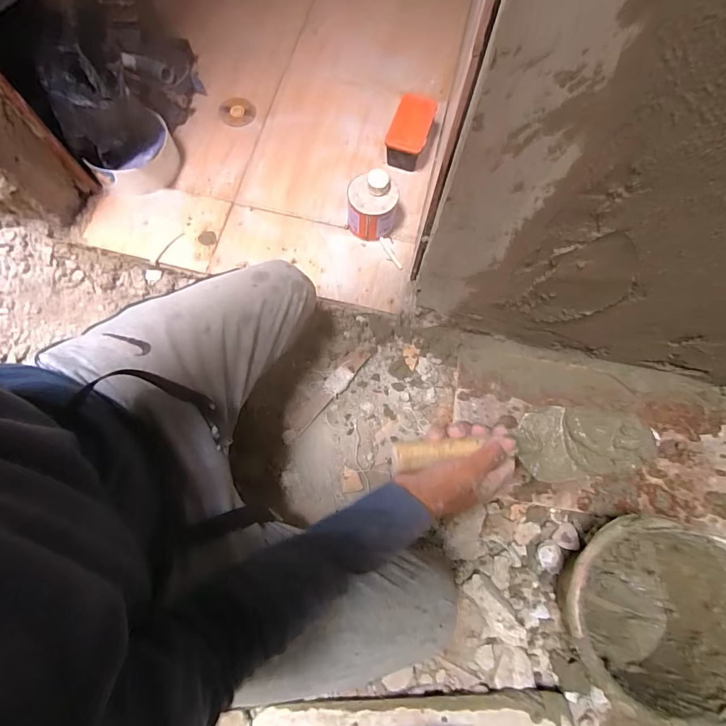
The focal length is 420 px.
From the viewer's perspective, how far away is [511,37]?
311 mm

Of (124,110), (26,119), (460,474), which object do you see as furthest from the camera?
(124,110)

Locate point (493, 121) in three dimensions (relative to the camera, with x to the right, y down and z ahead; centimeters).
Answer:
(11.7, -21.6, 37.6)

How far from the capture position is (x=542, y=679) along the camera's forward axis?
67.9 centimetres

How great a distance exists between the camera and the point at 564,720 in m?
0.627

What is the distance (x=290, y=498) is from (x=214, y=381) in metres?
0.281

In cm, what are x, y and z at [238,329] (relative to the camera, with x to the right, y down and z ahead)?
(-17.5, -4.7, 58.9)

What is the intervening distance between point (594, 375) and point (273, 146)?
2.755ft

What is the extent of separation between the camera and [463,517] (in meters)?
0.714

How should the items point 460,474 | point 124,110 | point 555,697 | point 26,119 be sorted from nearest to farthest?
point 460,474 → point 555,697 → point 26,119 → point 124,110

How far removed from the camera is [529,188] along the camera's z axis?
438 millimetres

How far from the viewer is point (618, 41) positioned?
294 mm

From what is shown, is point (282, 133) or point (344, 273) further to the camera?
point (282, 133)

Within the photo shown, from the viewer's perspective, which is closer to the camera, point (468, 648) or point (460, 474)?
point (460, 474)

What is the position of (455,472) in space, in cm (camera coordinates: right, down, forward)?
(9.3, 11.0, 42.3)

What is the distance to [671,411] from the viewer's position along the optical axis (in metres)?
0.776

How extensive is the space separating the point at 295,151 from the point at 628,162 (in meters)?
0.752

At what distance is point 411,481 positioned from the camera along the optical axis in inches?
17.09

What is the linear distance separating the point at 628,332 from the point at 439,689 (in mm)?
650

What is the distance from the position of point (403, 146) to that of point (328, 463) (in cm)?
66.9

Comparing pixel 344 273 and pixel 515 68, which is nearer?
pixel 515 68

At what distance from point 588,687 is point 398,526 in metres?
0.541

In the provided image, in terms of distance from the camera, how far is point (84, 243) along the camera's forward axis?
886 mm
